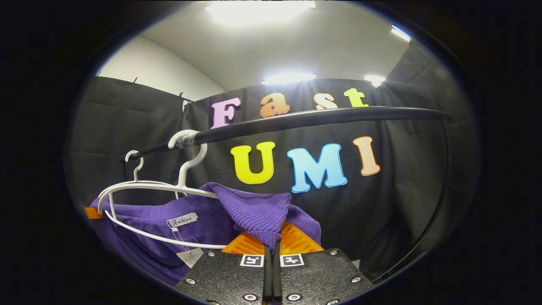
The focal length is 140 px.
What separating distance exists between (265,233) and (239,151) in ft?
2.865

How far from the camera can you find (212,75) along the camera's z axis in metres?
2.063

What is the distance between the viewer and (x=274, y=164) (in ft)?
2.873

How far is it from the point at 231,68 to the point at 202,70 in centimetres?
56.7

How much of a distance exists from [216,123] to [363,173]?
1173 mm

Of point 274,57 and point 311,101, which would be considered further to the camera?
point 274,57

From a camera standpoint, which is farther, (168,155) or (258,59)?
(258,59)

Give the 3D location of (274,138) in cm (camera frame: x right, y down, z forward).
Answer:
(1.6, -13.6, 92.1)

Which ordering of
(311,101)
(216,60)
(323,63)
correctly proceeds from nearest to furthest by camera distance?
(311,101), (216,60), (323,63)

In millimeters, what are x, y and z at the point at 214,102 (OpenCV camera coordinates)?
(-520, -550, 1075)

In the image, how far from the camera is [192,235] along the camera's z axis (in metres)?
0.138

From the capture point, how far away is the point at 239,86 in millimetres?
2678

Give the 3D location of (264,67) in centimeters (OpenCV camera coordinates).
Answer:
(-15.4, -194.2, 212.6)

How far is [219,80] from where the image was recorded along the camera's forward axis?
2300 millimetres

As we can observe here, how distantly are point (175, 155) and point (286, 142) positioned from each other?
94.7 cm

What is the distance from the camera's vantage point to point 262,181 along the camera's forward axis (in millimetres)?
862

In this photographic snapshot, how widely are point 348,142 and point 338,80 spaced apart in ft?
2.309

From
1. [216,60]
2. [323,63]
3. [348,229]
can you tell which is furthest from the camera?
[323,63]

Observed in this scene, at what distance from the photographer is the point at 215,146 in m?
0.964

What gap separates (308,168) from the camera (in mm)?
818

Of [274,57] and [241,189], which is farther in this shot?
[274,57]

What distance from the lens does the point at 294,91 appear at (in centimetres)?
99.4
